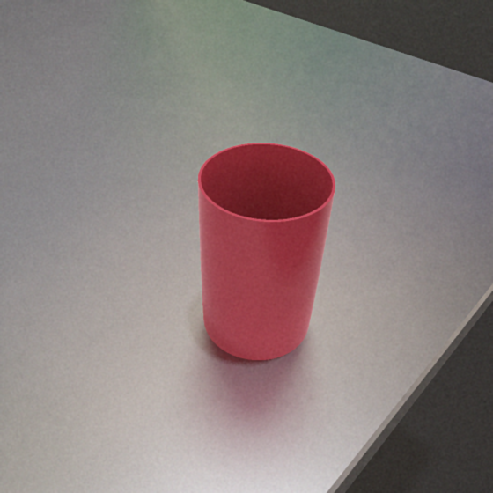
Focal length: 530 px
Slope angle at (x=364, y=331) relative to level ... 0°
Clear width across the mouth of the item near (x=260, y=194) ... 2.2 in
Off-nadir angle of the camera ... 48°
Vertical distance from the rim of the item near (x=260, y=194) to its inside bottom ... 3.4 in
